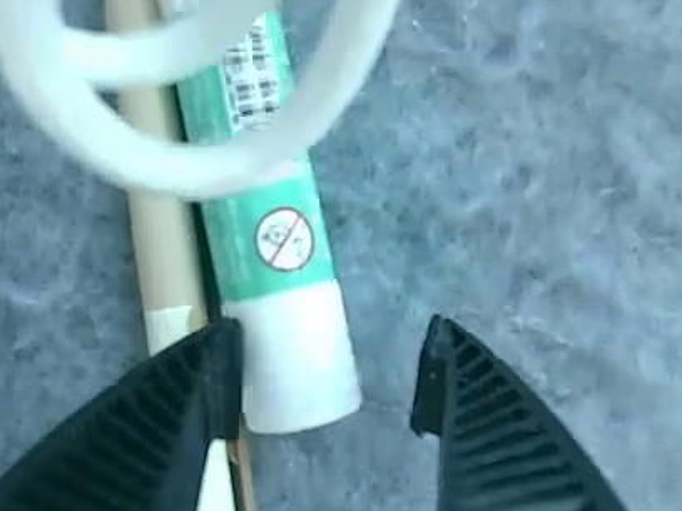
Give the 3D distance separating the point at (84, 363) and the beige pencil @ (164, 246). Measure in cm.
approximately 2.7 cm
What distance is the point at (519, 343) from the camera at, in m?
approximately 0.138 m
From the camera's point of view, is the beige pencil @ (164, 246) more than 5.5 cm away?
yes
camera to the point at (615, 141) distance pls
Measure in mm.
approximately 139 mm
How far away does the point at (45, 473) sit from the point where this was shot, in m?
approximately 0.090 m
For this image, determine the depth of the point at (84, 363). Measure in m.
approximately 0.134 m
